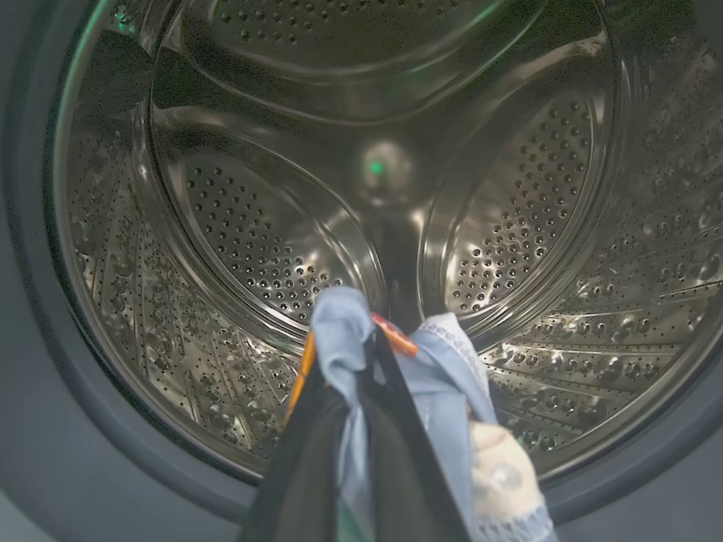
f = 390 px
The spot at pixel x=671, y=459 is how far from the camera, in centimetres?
Its depth is about 17.3 cm.

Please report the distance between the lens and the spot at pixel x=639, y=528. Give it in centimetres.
16.9 cm or so.

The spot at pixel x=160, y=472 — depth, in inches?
About 7.7 in from the camera.

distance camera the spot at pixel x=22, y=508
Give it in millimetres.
128 mm from the camera.

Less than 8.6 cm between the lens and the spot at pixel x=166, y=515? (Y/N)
N.

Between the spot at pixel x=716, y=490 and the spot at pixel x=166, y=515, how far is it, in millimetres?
Best guess: 232 mm.

